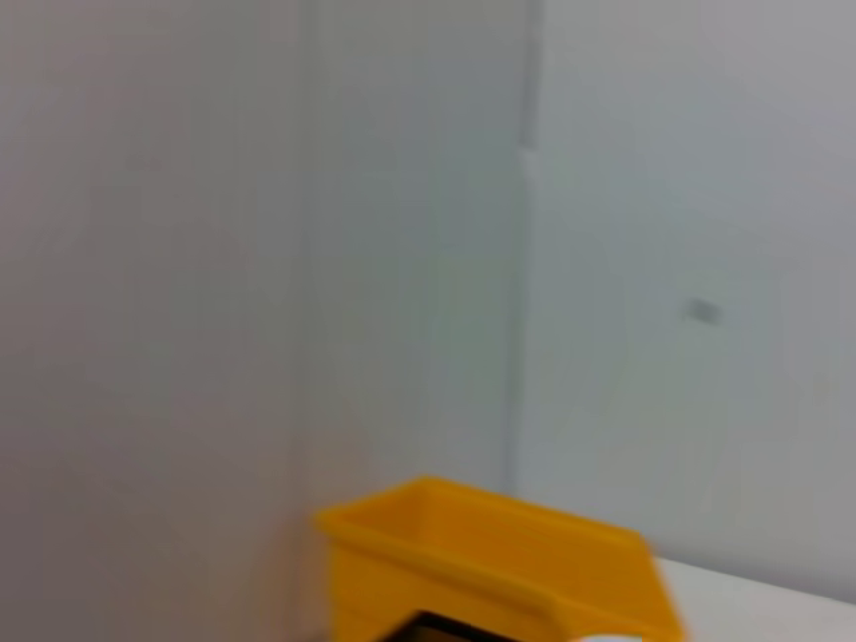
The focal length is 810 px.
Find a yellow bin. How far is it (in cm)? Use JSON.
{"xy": [500, 538], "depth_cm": 62.0}
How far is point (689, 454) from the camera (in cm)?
86.1
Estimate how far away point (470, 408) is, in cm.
84.4
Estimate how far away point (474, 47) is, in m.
0.772
